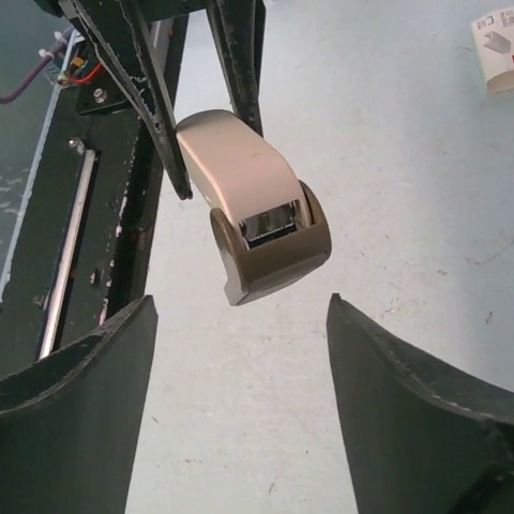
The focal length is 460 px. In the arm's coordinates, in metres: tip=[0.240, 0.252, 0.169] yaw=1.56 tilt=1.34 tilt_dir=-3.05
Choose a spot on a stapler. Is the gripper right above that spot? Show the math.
Stapler: at (270, 229)
Spot straight below the gripper: (239, 309)
Error right in the image ≈ 0.020 m
Error up in the image ≈ 0.011 m
Image right, in the arm's axes = (cos(yaw), sin(yaw)) = (cos(1.56), sin(1.56)) = (0.011, 1.000)
Image up, in the arm's axes = (-sin(yaw), cos(yaw)) = (-1.000, 0.011)
Move = error right × image right + error up × image up = 0.020 × (0.011, 1.000) + 0.011 × (-1.000, 0.011) = (-0.011, 0.020) m
Goal = tip + move = (0.240, 0.252) + (-0.011, 0.020) = (0.229, 0.272) m
Distance to move = √((-0.011)² + 0.020²) = 0.023 m
Lined up (within 0.02 m)? 0.023 ≥ 0.02, so no
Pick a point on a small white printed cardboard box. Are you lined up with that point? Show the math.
Small white printed cardboard box: at (500, 38)
Spot straight below the gripper: (239, 309)
Error right in the image ≈ 0.134 m
Error up in the image ≈ 0.214 m
Image right, in the arm's axes = (cos(yaw), sin(yaw)) = (cos(1.56), sin(1.56)) = (0.011, 1.000)
Image up, in the arm's axes = (-sin(yaw), cos(yaw)) = (-1.000, 0.011)
Move = error right × image right + error up × image up = 0.134 × (0.011, 1.000) + 0.214 × (-1.000, 0.011) = (-0.213, 0.136) m
Goal = tip + move = (0.240, 0.252) + (-0.213, 0.136) = (0.027, 0.388) m
Distance to move = √((-0.213)² + 0.136²) = 0.253 m
Lined up (within 0.02 m)? 0.253 ≥ 0.02, so no
